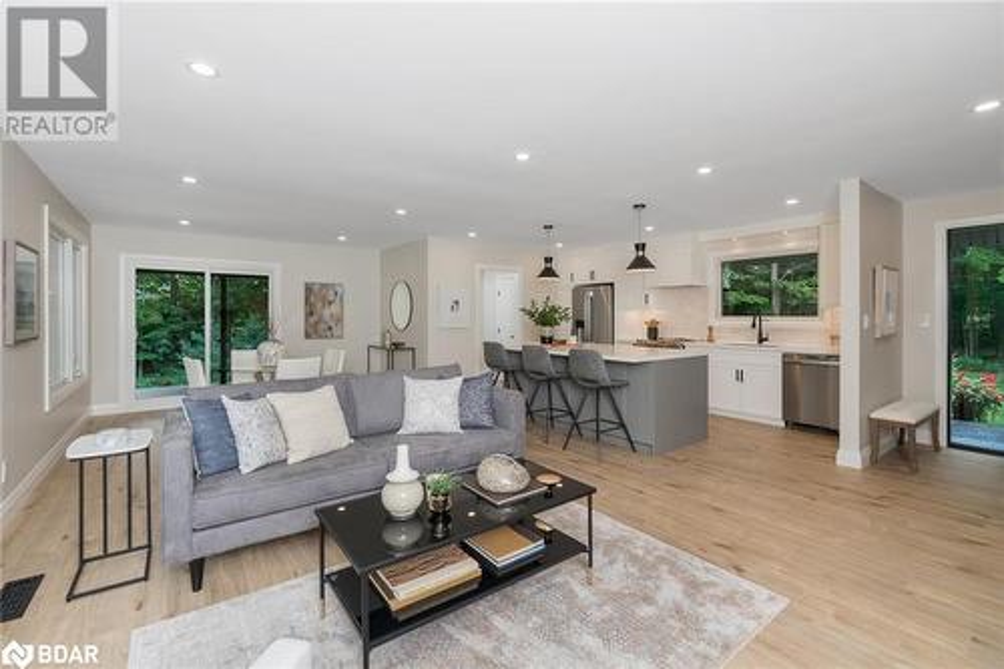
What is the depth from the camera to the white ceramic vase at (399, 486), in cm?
195.2
